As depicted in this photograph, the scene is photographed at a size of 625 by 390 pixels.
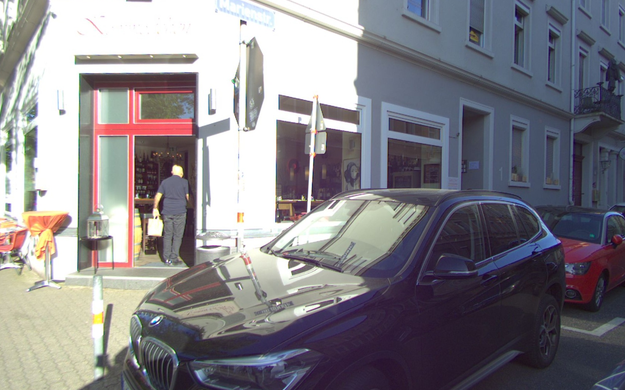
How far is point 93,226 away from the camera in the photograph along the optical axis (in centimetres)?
612

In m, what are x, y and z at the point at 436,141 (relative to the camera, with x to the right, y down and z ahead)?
(3.01, -1.25, 9.30)

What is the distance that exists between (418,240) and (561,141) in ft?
41.9

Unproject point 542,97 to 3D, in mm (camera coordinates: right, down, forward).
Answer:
(7530, -3082, 12633)

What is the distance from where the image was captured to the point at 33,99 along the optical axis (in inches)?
287

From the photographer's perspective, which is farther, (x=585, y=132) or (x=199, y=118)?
(x=585, y=132)

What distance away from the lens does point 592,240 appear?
5.78 meters

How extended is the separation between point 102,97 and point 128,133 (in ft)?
2.62

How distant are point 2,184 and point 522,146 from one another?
1602cm

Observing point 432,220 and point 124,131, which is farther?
point 124,131

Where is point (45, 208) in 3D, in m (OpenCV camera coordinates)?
(-4.56, 0.23, 6.34)

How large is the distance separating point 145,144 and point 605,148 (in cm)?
2011

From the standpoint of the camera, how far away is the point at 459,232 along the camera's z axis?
3.26 metres

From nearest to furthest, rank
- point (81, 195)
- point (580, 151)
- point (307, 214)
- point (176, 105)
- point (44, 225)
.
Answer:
point (307, 214) < point (44, 225) < point (81, 195) < point (176, 105) < point (580, 151)

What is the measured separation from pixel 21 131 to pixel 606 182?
2216cm

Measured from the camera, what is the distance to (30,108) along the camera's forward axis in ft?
25.6

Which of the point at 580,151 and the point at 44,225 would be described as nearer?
the point at 44,225

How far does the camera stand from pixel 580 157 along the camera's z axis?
53.1 ft

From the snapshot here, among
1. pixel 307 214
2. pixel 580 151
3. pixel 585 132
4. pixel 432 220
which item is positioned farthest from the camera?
pixel 580 151

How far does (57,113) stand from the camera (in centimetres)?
601

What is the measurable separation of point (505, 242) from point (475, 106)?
7.79 metres

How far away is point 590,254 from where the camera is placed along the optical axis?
17.7 feet

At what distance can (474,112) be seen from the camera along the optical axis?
11213 mm
